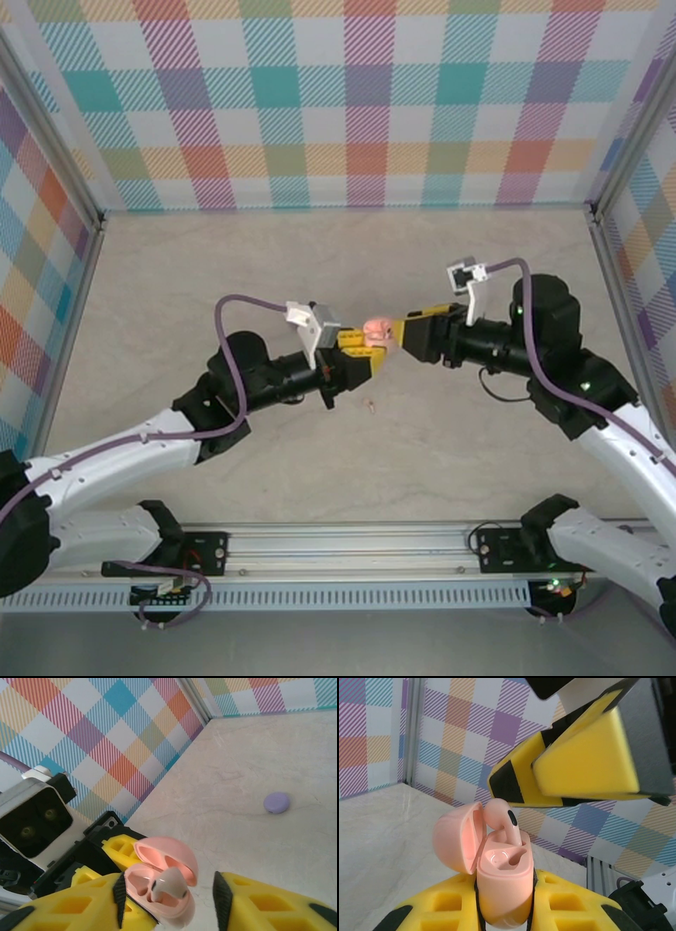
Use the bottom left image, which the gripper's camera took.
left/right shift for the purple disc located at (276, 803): Right 0.229 m
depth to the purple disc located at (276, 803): 0.431 m
